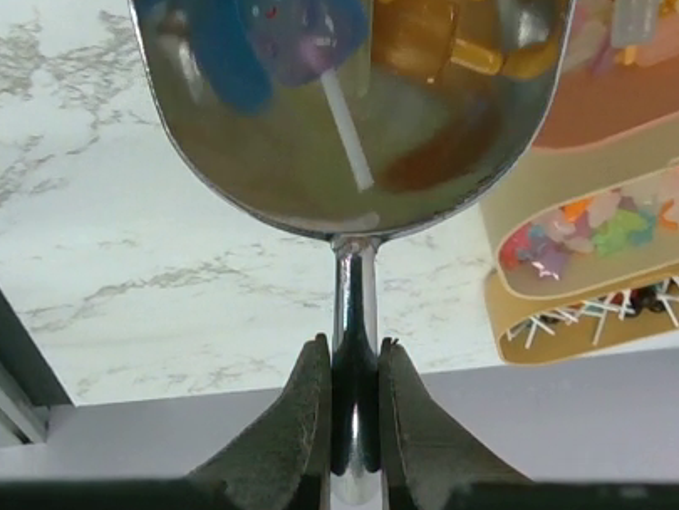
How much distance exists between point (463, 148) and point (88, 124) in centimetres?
19.4

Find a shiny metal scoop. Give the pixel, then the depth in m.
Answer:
(337, 178), 0.114 m

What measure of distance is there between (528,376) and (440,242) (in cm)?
32.3

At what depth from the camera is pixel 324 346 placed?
0.139m

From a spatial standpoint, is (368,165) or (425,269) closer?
(368,165)

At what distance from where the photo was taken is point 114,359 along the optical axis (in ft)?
1.487

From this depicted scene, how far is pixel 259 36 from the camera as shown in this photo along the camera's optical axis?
10.9 cm

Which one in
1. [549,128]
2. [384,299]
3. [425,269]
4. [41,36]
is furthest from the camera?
[384,299]

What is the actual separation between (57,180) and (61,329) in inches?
5.85

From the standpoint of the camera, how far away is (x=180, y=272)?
0.368 meters

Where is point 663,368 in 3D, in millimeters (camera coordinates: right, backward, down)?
(340, -670, 119)

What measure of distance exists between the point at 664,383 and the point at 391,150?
2.158 feet

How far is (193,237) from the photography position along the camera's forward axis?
34.0 centimetres

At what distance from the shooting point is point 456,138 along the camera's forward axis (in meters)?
0.114

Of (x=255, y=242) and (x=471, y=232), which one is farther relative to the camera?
(x=471, y=232)

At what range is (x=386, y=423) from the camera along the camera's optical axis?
0.098 metres

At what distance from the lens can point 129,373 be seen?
1.564 ft

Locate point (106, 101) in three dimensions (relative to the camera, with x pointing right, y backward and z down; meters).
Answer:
(-0.089, -0.254, -0.059)
